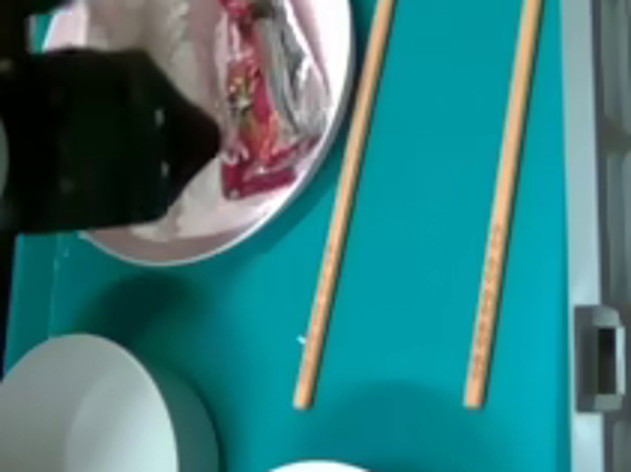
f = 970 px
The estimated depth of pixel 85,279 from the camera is 50.1 centimetres.
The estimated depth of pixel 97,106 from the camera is 35.2 centimetres.
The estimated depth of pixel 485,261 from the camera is 38.1 centimetres.
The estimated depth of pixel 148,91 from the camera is 36.5 centimetres.
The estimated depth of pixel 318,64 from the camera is 42.9 centimetres.
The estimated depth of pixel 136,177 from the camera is 36.0 centimetres.
